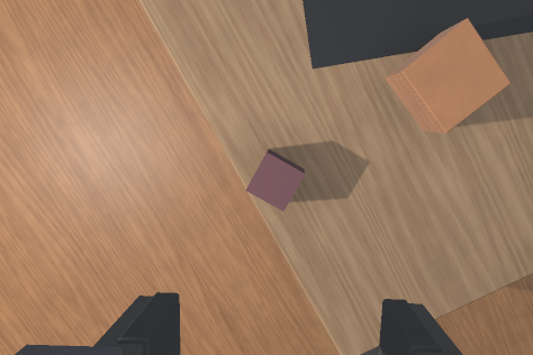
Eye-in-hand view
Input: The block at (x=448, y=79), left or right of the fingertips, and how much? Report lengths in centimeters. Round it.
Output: right by 13 cm
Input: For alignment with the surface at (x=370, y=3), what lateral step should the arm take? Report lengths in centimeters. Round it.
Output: right by 8 cm
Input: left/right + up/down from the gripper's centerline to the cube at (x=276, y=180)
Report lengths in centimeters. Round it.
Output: left by 1 cm / up by 3 cm
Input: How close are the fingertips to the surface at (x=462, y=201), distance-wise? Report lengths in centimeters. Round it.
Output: 32 cm
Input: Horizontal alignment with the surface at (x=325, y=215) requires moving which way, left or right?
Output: right
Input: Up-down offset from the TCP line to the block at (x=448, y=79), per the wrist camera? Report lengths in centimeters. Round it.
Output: up by 11 cm
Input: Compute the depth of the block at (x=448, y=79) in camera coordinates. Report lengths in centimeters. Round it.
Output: 33 cm
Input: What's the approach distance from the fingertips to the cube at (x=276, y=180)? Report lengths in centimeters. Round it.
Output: 23 cm
